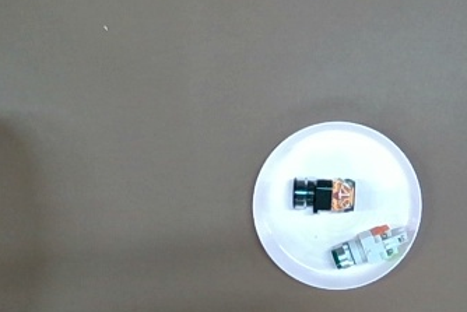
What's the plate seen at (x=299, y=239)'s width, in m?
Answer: roughly 0.185 metres
